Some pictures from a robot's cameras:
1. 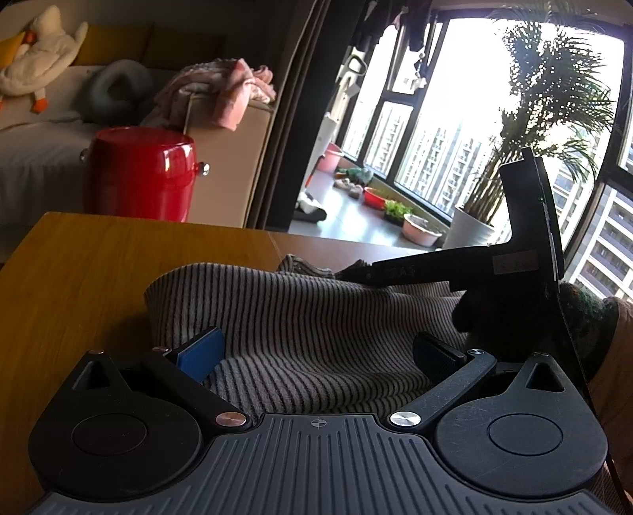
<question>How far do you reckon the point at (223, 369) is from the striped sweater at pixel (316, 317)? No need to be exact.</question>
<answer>about 0.06 m</answer>
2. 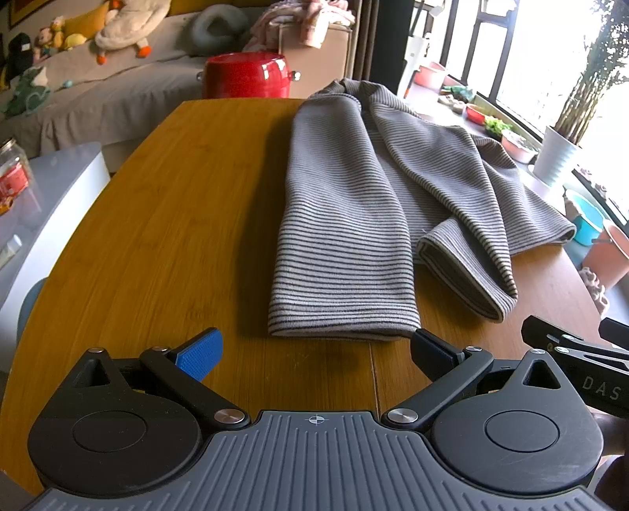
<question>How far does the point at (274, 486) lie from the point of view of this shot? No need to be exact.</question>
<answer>about 0.04 m</answer>
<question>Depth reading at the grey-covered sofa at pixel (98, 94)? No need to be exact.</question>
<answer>about 0.84 m</answer>
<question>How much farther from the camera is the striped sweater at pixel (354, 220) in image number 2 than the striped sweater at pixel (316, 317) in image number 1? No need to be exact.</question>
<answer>0.05 m</answer>
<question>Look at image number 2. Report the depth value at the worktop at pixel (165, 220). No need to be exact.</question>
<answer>about 0.23 m</answer>
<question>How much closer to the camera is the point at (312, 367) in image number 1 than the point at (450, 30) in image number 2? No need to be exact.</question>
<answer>2.55 m</answer>
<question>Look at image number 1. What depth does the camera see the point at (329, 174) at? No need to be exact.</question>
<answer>about 3.34 m</answer>
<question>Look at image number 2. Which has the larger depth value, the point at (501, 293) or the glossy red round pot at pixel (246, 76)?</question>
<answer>the glossy red round pot at pixel (246, 76)</answer>
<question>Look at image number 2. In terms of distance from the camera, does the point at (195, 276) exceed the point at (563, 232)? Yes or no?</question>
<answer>no</answer>
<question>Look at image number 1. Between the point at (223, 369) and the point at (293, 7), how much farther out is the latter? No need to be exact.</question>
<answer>about 0.67 m</answer>
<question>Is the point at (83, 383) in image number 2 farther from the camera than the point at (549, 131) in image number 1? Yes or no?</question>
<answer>no</answer>
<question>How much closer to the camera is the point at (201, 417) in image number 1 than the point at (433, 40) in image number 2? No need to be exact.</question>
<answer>2.90 m</answer>
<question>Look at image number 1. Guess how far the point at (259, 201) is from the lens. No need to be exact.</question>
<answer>about 1.09 m</answer>
